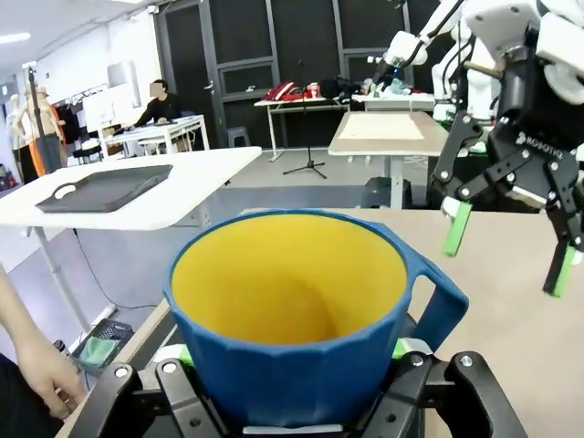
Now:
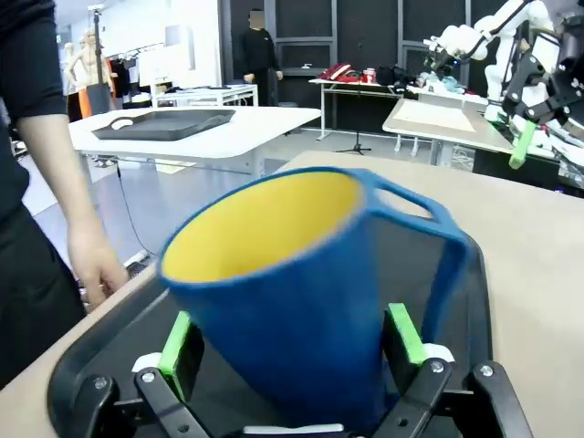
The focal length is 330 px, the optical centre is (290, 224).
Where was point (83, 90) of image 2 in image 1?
[33, 143]
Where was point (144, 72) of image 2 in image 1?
[90, 119]
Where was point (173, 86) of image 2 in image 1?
[121, 127]
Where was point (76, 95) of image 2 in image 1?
[27, 147]
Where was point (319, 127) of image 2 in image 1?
[271, 147]
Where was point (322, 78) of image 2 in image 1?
[267, 99]
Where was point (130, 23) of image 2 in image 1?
[72, 66]
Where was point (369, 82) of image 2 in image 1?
[313, 97]
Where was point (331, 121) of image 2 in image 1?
[282, 140]
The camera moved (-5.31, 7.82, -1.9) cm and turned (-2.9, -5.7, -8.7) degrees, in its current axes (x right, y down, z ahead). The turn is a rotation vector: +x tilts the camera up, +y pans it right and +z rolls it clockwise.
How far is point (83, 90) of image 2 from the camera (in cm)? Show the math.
In image 1: (33, 143)
Lens distortion: too large to triangulate
Estimated depth ≈ 351.2 cm
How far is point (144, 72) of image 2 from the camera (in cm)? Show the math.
In image 1: (90, 119)
Lens distortion: too large to triangulate
Estimated depth ≈ 340.2 cm
